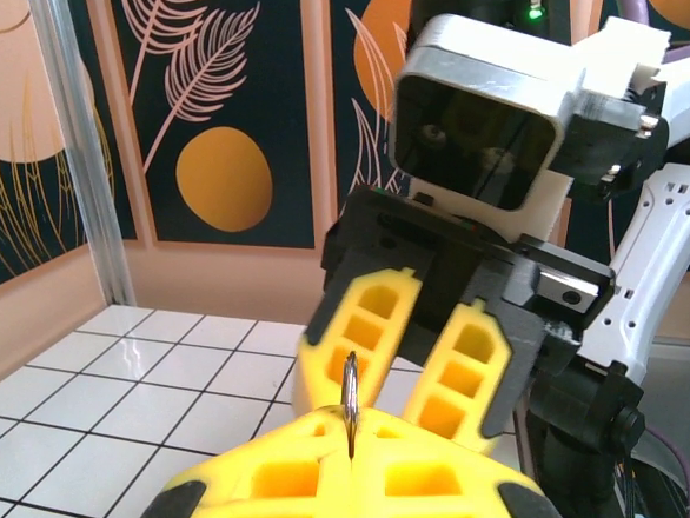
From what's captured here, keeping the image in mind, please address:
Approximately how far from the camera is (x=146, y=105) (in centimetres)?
77.0

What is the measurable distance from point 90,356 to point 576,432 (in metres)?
0.667

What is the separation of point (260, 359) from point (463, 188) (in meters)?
0.598

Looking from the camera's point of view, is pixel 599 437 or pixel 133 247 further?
pixel 133 247

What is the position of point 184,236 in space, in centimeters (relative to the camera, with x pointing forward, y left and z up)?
(85.0, 29.5, 4.2)

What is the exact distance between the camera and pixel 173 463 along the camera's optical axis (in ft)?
1.665

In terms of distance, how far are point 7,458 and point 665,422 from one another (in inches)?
30.05

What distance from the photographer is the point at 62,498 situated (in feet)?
1.530

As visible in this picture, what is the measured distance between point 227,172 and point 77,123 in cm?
27.4

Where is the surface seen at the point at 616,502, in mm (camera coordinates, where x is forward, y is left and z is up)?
(437, -257, -230)

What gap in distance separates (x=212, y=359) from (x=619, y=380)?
0.525m

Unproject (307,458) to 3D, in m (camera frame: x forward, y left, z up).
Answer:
(0.071, 0.006, -0.031)

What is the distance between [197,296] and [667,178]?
75.3 cm

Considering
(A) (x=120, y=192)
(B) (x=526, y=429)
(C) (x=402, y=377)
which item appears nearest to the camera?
(B) (x=526, y=429)

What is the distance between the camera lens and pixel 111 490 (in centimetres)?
47.4

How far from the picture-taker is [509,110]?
0.349 ft

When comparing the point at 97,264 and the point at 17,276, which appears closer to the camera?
the point at 17,276

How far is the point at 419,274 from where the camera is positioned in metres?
0.150

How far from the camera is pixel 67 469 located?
50.2 cm

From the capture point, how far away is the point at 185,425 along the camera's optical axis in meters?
0.562

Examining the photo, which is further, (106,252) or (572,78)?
(106,252)

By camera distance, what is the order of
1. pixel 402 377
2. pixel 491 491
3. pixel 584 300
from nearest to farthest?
1. pixel 491 491
2. pixel 584 300
3. pixel 402 377

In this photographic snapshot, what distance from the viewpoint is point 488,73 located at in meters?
0.106
